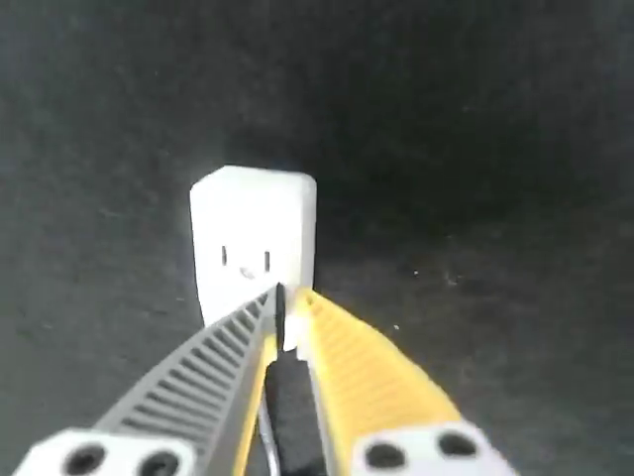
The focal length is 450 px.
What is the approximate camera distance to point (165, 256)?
139mm

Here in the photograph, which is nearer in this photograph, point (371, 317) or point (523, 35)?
point (523, 35)

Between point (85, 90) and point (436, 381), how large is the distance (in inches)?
5.08

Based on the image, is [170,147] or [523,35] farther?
[170,147]

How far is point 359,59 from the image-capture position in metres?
0.106

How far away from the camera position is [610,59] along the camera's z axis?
9.4 centimetres

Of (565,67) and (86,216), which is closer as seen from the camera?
(565,67)

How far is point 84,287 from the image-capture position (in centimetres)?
15.0

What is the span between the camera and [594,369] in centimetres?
11.9

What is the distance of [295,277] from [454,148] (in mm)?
52

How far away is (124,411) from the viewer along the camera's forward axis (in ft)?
0.271

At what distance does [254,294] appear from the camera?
127mm

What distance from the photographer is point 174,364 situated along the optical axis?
95mm

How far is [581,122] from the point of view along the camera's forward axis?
3.93 inches

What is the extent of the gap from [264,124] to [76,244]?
2.96 inches

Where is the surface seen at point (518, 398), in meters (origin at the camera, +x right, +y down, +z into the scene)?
(0.060, 0.047, 0.127)

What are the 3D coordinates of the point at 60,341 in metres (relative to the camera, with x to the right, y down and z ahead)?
(-0.088, 0.040, 0.163)

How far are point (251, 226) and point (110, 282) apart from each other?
0.060 m

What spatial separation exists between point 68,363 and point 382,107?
14.3 centimetres

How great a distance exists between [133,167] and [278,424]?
3.77 inches

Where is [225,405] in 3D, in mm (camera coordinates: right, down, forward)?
(-15, 33, 86)
